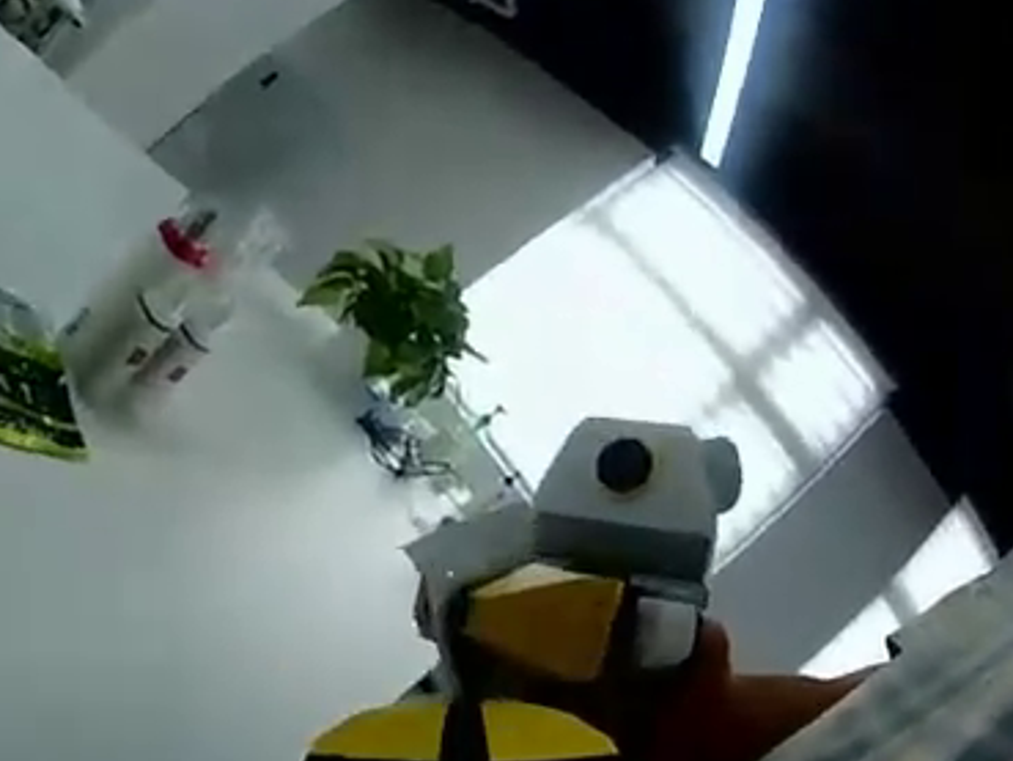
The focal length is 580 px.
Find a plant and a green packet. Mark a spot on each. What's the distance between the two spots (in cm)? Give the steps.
Plant: pixel (396, 292), depth ≈ 116.4 cm
Green packet: pixel (1, 369), depth ≈ 27.4 cm
Offset in the image plane ≈ 28.8 cm
Depth offset = 116.4 − 27.4 = 89.0 cm
Distance = √(offset in the image plane² + depth offset²) = √(28.8² + 89.0²) = 93.5 cm
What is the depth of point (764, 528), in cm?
237.5
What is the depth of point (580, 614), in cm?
12.2
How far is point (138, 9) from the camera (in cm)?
183.0
